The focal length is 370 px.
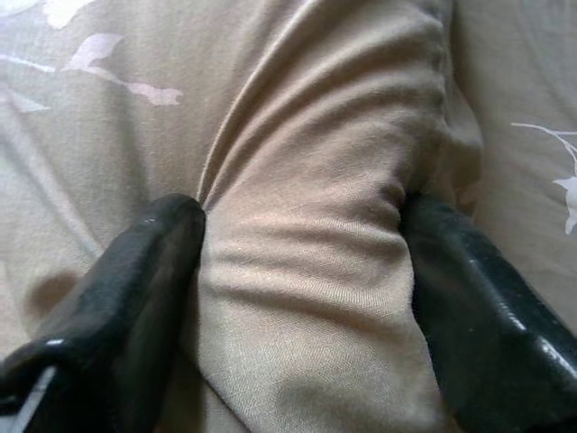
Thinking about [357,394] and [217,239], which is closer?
[357,394]

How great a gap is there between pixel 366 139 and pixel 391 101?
0.039 ft

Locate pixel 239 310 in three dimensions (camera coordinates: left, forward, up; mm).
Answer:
(11, 78, -22)

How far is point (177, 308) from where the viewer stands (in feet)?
0.255

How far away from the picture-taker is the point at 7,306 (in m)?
0.085

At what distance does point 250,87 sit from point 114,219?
1.91 inches

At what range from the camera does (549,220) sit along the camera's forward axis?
0.174m

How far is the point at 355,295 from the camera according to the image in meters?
0.073

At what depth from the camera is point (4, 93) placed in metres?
0.096

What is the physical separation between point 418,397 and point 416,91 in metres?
0.070

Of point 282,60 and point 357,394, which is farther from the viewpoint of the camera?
point 282,60

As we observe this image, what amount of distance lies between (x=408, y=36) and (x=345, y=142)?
0.032 m

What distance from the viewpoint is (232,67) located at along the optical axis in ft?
0.318

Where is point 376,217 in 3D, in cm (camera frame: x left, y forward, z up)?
(-2.0, 8.2, -0.2)

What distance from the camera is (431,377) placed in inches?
2.86

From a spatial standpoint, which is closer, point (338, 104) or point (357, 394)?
point (357, 394)

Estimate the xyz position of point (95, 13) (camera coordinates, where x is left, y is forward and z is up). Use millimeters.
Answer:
(54, 100, 54)

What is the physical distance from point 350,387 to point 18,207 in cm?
8.8

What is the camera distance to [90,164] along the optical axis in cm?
9.2

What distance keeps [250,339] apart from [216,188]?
41mm

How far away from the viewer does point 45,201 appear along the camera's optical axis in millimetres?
88
